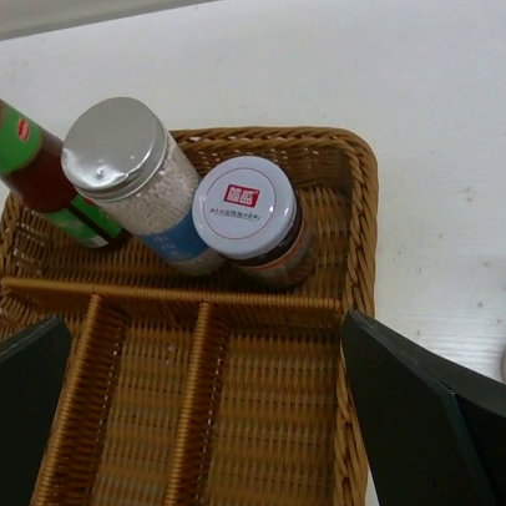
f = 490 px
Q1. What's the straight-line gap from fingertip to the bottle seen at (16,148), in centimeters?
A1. roughly 21.0cm

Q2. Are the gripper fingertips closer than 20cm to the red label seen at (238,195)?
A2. yep

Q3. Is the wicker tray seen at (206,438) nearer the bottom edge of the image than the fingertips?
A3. yep

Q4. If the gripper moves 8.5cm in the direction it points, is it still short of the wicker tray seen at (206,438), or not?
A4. nope

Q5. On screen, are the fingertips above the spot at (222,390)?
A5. yep

